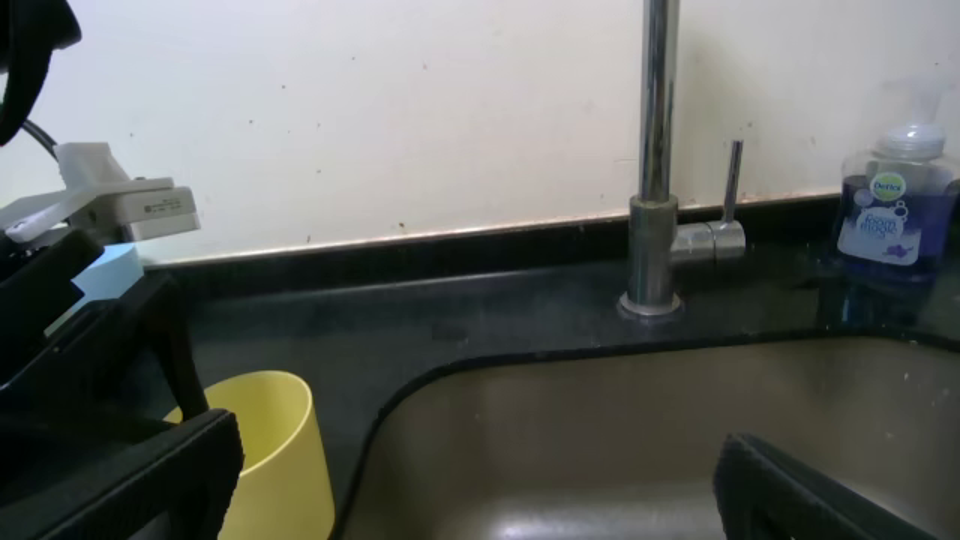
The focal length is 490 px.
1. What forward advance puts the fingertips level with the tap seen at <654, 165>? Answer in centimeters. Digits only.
28.6
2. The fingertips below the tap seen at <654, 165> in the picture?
yes
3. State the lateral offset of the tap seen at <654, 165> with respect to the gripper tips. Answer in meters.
right 0.110
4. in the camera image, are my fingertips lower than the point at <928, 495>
no
